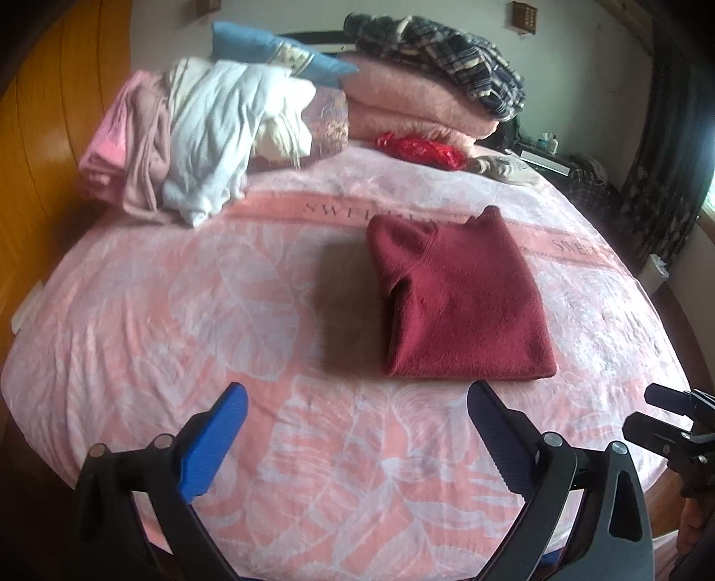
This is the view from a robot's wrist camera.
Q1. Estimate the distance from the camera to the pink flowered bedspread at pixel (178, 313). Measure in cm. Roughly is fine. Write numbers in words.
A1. thirty-four centimetres

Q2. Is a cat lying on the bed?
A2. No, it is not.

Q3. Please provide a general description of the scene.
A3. The photo shows a bedroom with a large bed covered by a pink and white leaf-patterned sheet, on which a dark red garment lies folded. Piles of bedding and fabric are stacked toward the head of the bed, and a dark curtain hangs on the right. Black gripper jaws, one with a blue inner surface, extend into view from the bottom.

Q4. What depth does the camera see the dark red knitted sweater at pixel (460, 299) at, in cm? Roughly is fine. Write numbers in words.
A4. thirty-two centimetres

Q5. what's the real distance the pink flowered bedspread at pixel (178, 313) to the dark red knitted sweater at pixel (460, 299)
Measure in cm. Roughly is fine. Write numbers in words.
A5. thirty-nine centimetres

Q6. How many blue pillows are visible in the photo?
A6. One blue pillow.

